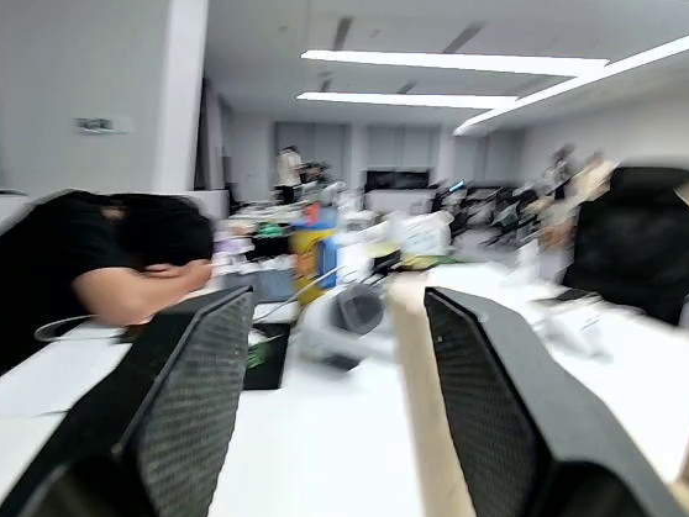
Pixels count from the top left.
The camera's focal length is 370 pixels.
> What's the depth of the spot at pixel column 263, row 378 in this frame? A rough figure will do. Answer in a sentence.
The z-distance from the camera to the spot at pixel column 263, row 378 is 54 centimetres.
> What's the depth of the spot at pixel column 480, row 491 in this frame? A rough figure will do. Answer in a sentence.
The z-distance from the camera to the spot at pixel column 480, row 491 is 7 centimetres.
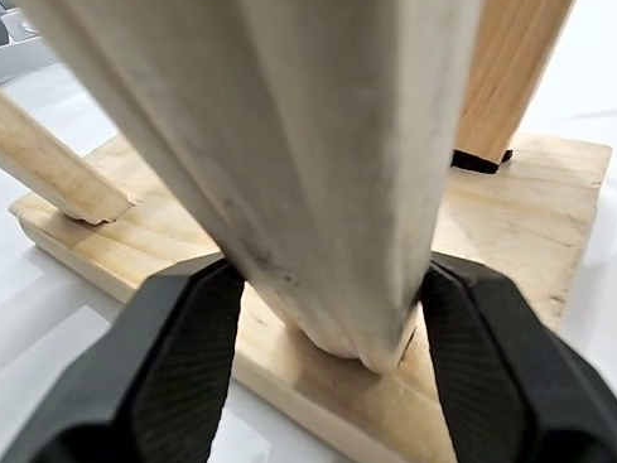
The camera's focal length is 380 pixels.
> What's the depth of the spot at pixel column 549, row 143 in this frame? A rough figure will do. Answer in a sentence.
The z-distance from the camera to the spot at pixel column 549, row 143 is 16 centimetres.
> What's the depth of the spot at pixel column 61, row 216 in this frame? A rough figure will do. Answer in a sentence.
The z-distance from the camera to the spot at pixel column 61, row 216 is 19 centimetres.
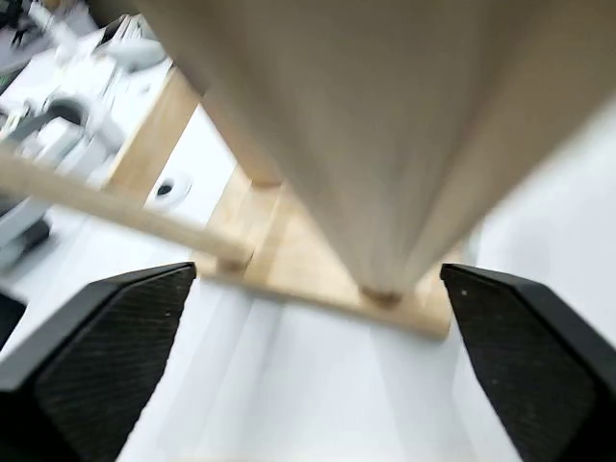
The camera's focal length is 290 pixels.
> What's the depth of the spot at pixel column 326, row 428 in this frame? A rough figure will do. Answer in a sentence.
The z-distance from the camera to the spot at pixel column 326, row 428 is 20 centimetres.
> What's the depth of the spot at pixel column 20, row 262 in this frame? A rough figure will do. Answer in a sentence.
The z-distance from the camera to the spot at pixel column 20, row 262 is 42 centimetres.
